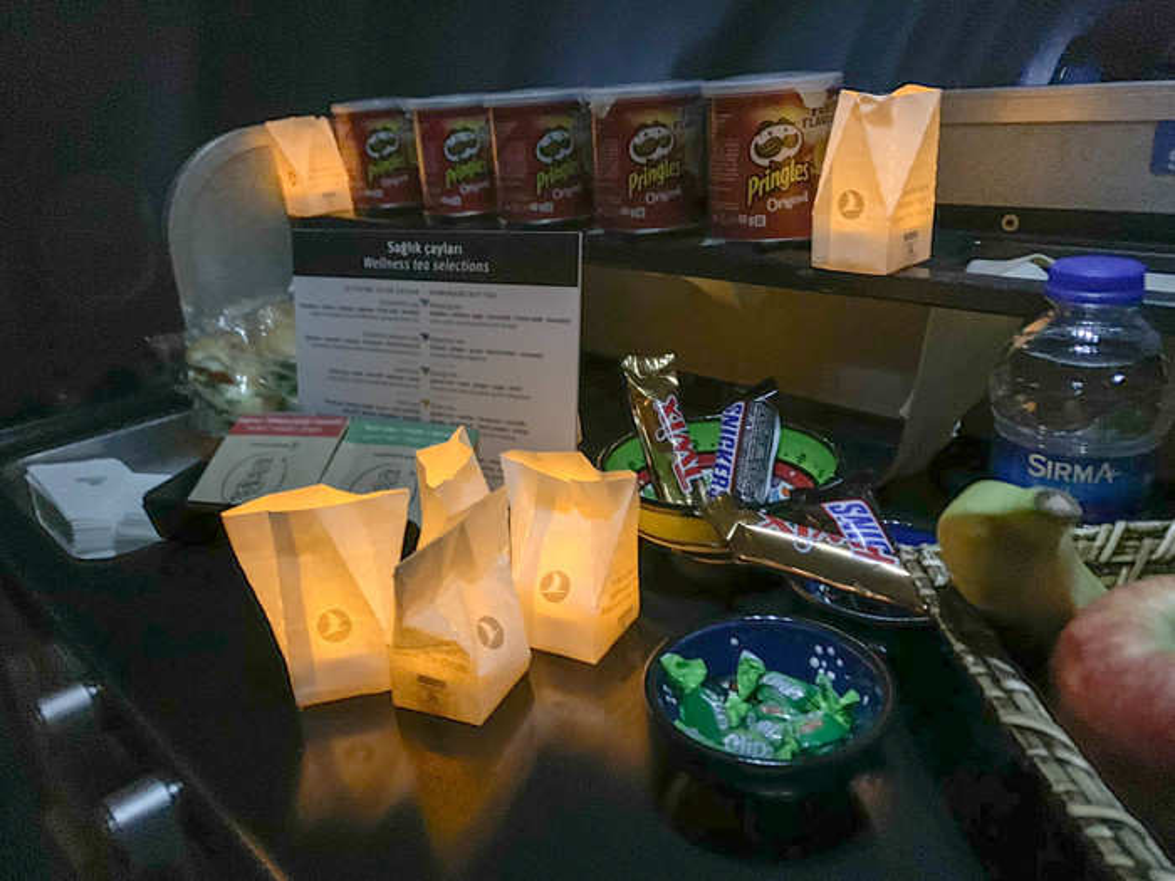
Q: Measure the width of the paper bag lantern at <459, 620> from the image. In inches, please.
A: 1.9 inches
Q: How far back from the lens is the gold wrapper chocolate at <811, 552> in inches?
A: 20.3 inches
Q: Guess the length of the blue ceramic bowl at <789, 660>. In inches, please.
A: 3.6 inches
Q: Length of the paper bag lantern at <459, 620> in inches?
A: 3.2 inches
